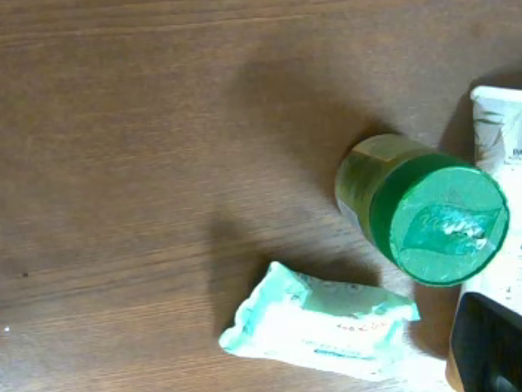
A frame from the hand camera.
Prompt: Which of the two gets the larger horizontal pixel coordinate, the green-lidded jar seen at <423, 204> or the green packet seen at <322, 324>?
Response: the green-lidded jar

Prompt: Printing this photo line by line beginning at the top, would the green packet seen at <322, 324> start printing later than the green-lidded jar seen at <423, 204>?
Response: yes

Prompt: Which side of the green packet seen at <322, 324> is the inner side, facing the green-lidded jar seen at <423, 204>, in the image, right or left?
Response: right

